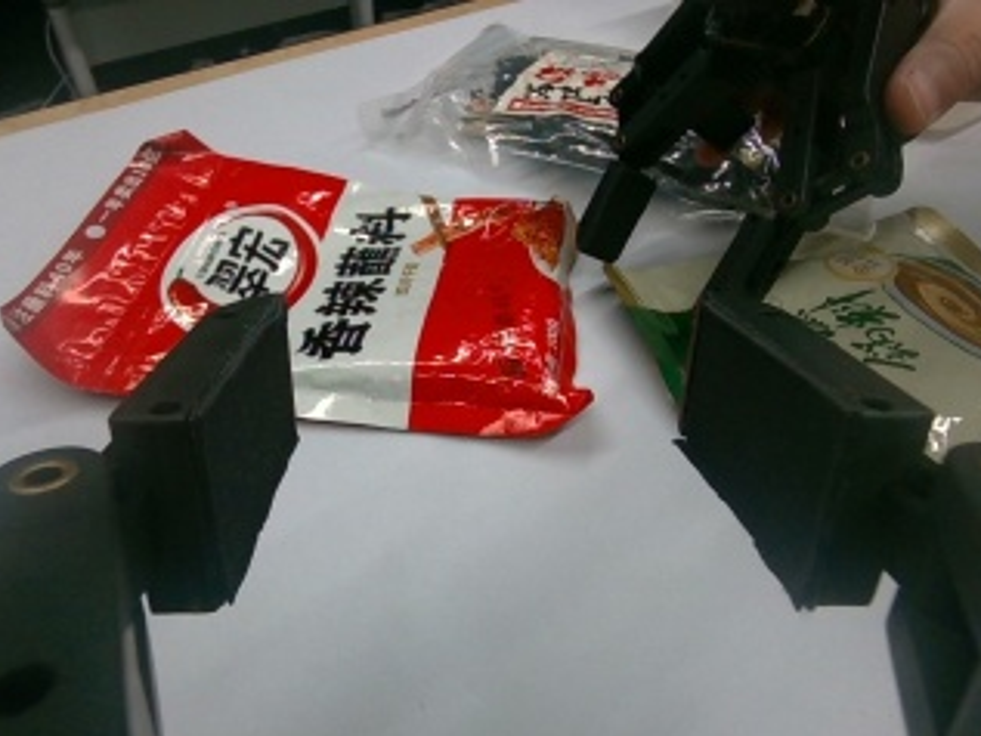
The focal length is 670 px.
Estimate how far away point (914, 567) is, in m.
0.071
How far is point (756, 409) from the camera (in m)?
0.089
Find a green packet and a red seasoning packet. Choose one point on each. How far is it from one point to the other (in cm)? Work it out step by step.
Green packet: pixel (970, 332), depth ≈ 25.9 cm
Red seasoning packet: pixel (419, 279), depth ≈ 28.4 cm
Offset across the image ≈ 21.7 cm
Depth offset = 28.4 − 25.9 = 2.5 cm
Straight-line distance = √(offset across the image² + depth offset²) = √(21.7² + 2.5²) = 21.8 cm
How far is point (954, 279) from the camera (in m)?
0.281
